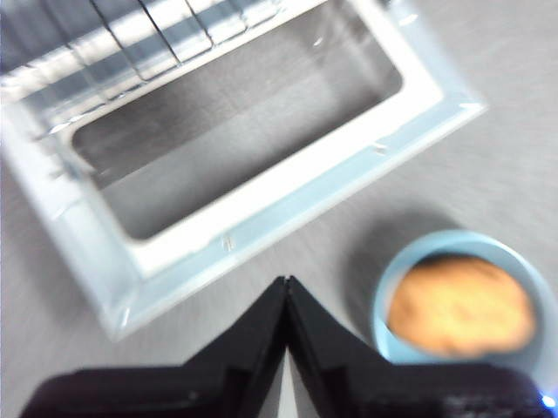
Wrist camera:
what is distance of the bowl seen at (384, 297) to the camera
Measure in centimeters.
About 27.3 centimeters.
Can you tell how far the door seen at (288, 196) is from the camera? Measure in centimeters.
26.5 centimeters from the camera.
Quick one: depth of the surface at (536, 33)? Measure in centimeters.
Looks like 36.2 centimeters.
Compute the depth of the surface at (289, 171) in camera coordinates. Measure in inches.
It's about 10.6 inches away.
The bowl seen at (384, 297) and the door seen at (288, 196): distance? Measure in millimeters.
Just about 96 millimeters.
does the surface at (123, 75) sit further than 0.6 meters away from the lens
No
